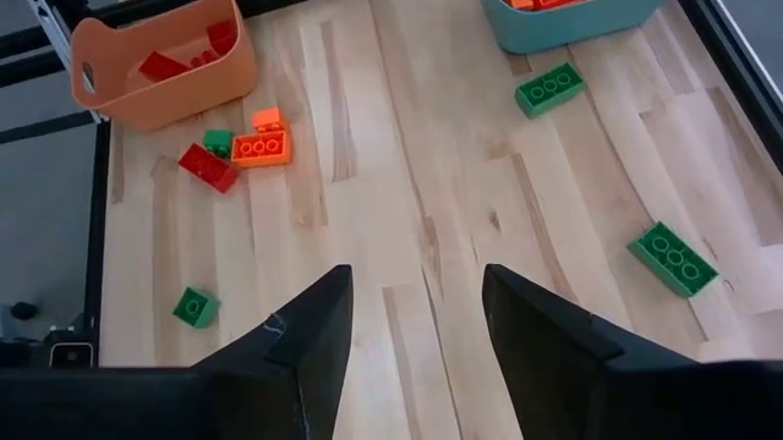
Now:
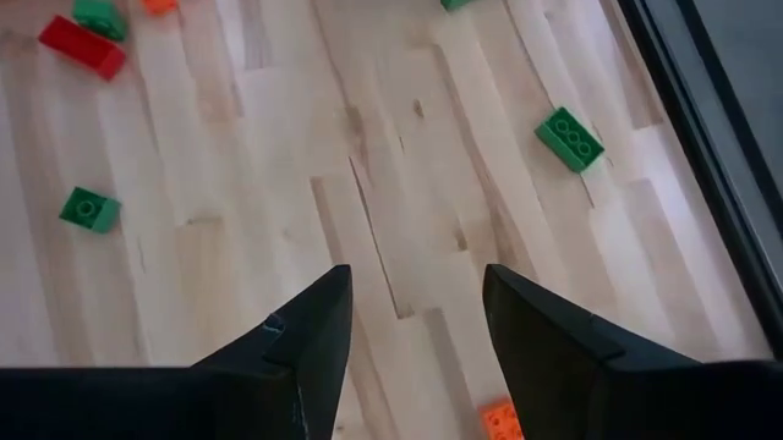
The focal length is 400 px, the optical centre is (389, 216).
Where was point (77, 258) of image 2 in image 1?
[182, 348]
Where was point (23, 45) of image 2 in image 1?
[169, 166]
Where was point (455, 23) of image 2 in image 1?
[538, 130]
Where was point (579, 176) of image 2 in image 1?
[686, 303]
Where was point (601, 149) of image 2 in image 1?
[713, 273]
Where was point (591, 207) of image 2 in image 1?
[704, 340]
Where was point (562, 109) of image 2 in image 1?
[659, 224]
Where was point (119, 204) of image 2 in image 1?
[219, 303]
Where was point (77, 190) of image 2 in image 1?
[188, 290]
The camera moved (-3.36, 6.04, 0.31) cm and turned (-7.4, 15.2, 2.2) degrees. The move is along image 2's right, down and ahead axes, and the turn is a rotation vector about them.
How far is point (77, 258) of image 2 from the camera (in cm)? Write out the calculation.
Match in image 1: (182, 348)
Lens distortion: small
Corrected for the turn = (182, 348) rotated by (7.4, -15.2, -2.2) degrees = (40, 324)
Shift in y = 324 - 258 = 66 px
Pixels from centre = 324 - 216 = 108 px
Depth = (focal length × move down - pixels from centre × move ahead) / shift = (400 × 6.04 - 108 × 0.31) / 66 = (2416 - 33.48) / 66 = 2382.52 / 66 = 36.1 cm
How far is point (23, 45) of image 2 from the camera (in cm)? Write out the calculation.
Match in image 1: (169, 166)
Lens distortion: small
Corrected for the turn = (169, 166) rotated by (7.4, -15.2, -2.2) degrees = (-11, 108)
Shift in y = 108 - 45 = 63 px
Pixels from centre = 108 - 216 = -108 px
Depth = (focal length × move down - pixels from centre × move ahead) / shift = (400 × 6.04 - (-108) × 0.31) / 63 = (2416 - (-33.48)) / 63 = 2449.48 / 63 = 38.9 cm
